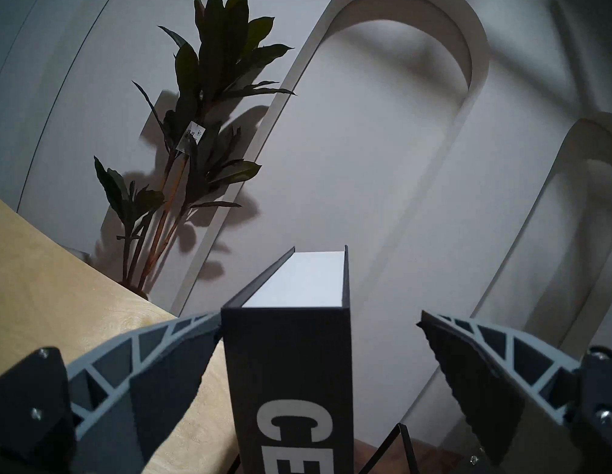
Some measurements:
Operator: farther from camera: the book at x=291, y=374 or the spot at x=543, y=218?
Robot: The spot at x=543, y=218
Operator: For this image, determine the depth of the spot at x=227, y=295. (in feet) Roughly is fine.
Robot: 5 feet
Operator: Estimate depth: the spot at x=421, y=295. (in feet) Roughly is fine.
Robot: 4 feet
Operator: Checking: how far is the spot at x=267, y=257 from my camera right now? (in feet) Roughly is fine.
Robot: 5 feet
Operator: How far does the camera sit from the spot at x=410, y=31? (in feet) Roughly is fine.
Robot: 4 feet
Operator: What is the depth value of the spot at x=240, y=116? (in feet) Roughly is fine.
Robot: 4 feet
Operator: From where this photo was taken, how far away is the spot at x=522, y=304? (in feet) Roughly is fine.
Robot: 5 feet
